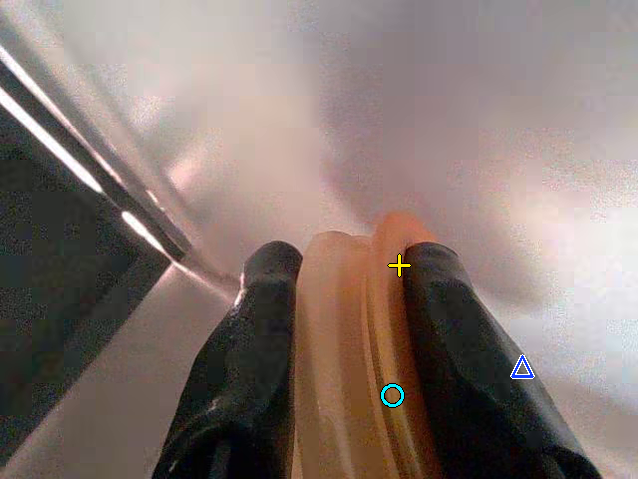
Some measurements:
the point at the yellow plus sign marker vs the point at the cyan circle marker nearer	the point at the cyan circle marker
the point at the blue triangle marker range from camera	5.9cm
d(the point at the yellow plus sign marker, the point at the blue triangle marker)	3.1cm
